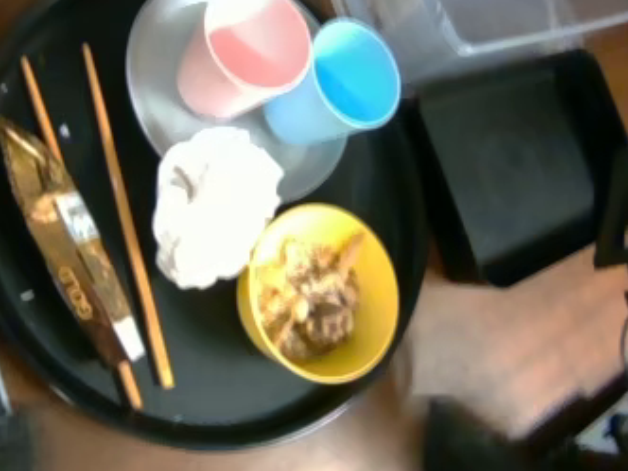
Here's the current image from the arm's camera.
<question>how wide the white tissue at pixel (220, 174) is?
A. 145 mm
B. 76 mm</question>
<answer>B</answer>
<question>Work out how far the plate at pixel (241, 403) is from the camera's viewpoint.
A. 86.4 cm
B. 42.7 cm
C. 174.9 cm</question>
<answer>B</answer>
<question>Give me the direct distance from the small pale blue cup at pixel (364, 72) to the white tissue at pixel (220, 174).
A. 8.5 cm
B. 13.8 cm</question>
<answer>B</answer>
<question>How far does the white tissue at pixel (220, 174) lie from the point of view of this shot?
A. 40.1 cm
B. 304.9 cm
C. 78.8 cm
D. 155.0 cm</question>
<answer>A</answer>
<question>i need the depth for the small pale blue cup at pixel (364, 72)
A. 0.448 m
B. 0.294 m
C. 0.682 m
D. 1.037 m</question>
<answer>A</answer>
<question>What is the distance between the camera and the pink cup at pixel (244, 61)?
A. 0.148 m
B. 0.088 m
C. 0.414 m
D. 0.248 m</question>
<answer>C</answer>
